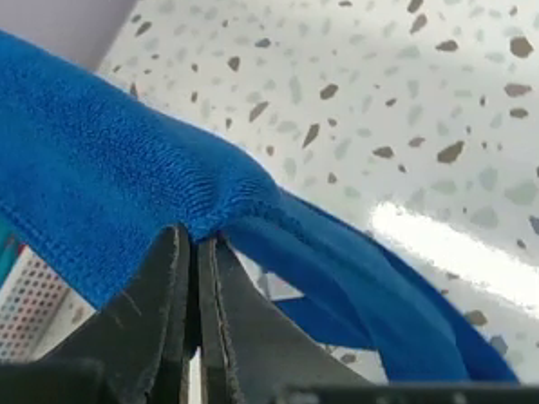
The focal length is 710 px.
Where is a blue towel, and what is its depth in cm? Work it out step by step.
Location: (85, 169)
Opposite edges: (40, 254), (119, 93)
Apparent size = √((119 - 40)² + (254 - 93)²) = 179 px
Actual size ≈ 4.4 cm
Distance = focal length × actual size / apparent size = 710 × 4.4 / 179 = 17.5 cm
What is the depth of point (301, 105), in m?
0.690
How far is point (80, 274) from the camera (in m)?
0.166
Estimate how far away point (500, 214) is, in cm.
53.4
